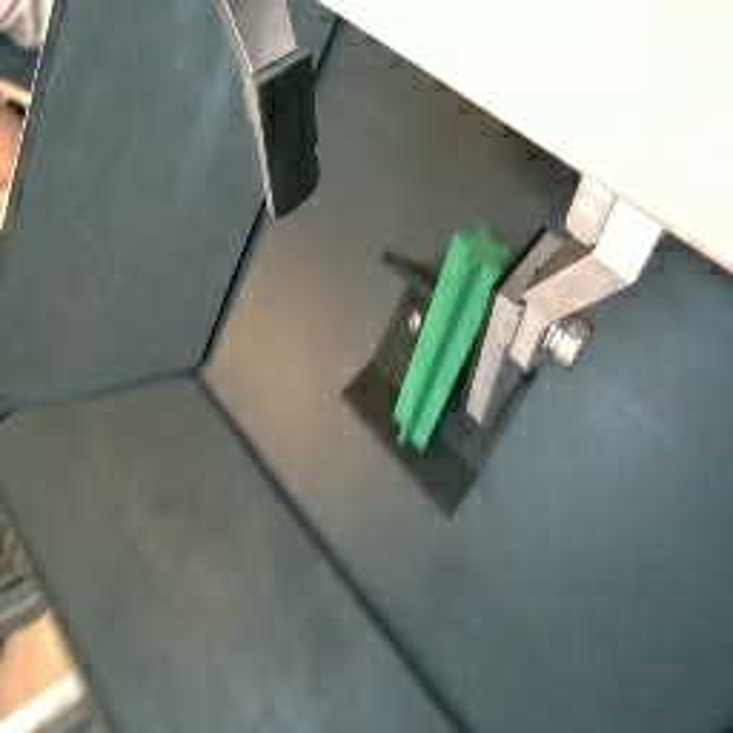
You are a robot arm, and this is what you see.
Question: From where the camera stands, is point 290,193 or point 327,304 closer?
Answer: point 290,193

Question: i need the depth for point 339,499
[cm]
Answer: roughly 43.6 centimeters

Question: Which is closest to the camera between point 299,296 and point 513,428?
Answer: point 513,428

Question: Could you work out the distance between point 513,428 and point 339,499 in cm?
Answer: roughly 17.4 centimeters

